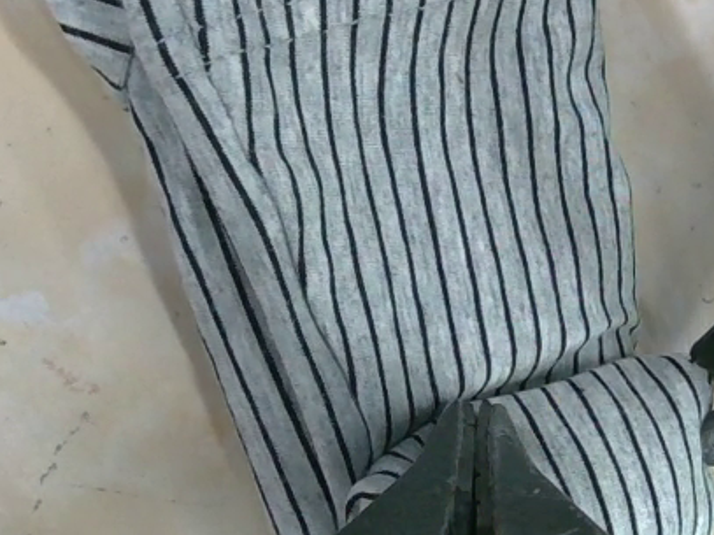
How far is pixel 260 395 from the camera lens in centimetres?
13.8

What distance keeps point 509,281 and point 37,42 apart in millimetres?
93

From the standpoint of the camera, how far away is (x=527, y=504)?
9.2 cm

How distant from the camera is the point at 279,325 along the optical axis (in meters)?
0.133

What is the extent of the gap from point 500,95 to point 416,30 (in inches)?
0.88

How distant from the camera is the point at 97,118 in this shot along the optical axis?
142mm

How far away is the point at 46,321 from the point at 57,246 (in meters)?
0.013

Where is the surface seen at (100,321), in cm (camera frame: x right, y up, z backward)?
(-4.4, -1.0, -14.0)

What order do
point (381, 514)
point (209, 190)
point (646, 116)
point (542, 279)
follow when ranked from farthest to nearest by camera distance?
point (646, 116)
point (542, 279)
point (209, 190)
point (381, 514)

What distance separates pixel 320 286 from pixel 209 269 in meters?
0.019

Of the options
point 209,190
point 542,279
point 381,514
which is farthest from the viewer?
point 542,279

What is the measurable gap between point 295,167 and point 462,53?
4.2 centimetres

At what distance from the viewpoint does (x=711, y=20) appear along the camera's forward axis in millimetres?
192

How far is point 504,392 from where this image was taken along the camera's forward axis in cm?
15.2

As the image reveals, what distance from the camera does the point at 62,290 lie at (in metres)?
0.138

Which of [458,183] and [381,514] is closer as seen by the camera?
[381,514]

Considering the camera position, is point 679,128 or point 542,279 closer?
point 542,279

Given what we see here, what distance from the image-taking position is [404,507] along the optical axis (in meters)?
0.093

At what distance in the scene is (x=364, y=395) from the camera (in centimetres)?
13.8

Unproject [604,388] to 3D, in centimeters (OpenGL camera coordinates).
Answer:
(5.1, -2.5, -15.0)

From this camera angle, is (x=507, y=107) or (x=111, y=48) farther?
(x=507, y=107)

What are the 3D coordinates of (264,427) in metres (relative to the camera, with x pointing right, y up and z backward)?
(-0.016, -0.029, -0.139)

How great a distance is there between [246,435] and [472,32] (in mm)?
87
